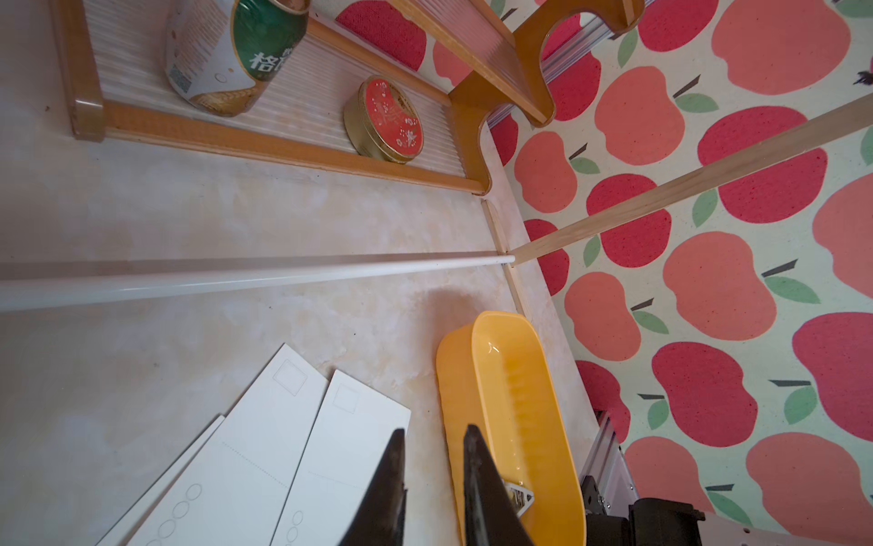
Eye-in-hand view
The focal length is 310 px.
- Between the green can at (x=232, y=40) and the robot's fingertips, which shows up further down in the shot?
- The robot's fingertips
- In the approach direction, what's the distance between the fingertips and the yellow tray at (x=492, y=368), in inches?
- 10.0 in
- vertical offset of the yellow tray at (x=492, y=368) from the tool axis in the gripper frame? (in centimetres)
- Down 21.7 cm
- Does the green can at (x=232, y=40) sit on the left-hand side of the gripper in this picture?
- Yep
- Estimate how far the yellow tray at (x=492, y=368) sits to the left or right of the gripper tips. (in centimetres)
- Right 8.5 cm
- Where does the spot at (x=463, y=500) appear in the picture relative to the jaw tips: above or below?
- Below
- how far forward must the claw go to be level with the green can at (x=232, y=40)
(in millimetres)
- 167 mm
